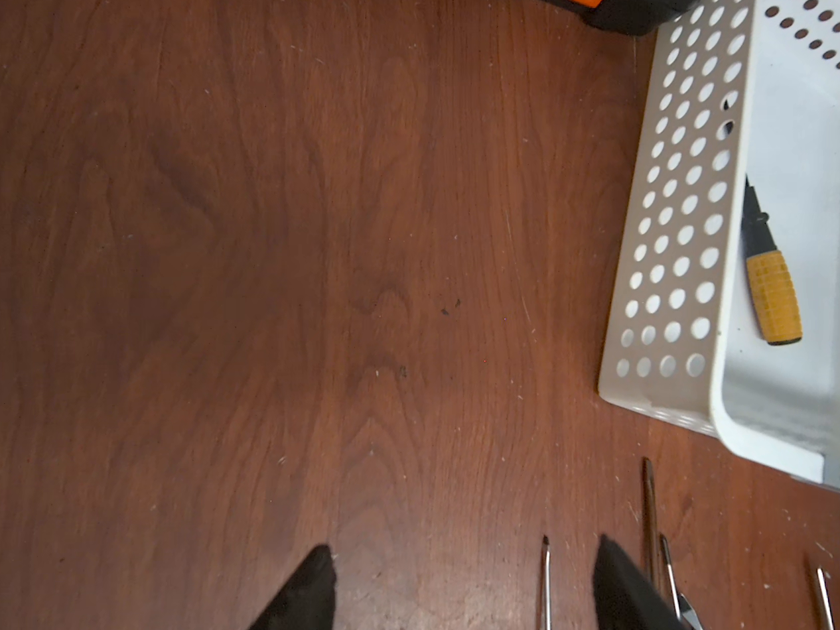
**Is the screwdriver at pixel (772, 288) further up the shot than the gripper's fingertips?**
Yes.

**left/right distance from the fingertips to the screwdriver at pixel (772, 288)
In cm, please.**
19.3 cm right, roughly.

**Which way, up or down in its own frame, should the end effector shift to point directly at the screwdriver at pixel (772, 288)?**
The gripper should go down.

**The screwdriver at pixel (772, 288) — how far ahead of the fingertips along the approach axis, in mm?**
190 mm.

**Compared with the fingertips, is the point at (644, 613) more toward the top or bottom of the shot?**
The point at (644, 613) is closer to the bottom edge than the fingertips.

